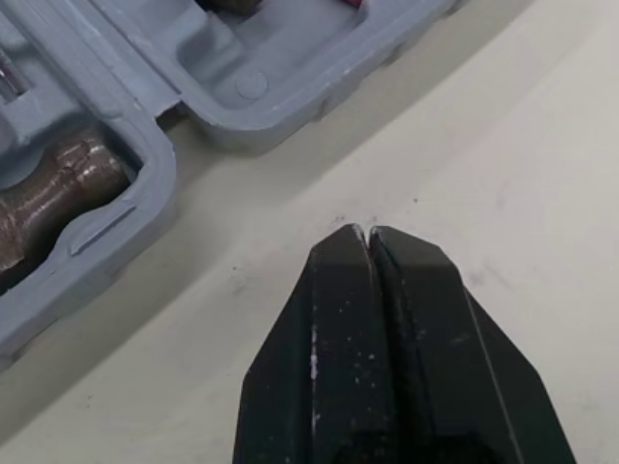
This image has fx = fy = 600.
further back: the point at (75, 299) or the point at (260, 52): point at (260, 52)
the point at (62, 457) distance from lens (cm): 12.6
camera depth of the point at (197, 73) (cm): 14.2
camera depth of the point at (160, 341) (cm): 13.2
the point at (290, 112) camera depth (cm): 13.0
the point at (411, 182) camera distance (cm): 14.5
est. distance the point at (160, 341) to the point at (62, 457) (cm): 3.0
